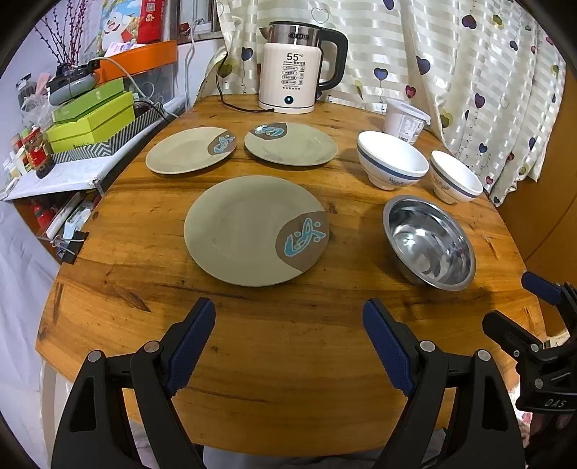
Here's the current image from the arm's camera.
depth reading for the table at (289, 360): 156 mm
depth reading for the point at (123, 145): 352 mm
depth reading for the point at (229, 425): 118 mm
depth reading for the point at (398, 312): 187 mm
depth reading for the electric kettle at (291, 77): 396 mm
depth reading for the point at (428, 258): 229 mm
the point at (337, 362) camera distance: 157 mm
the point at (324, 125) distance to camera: 436 mm
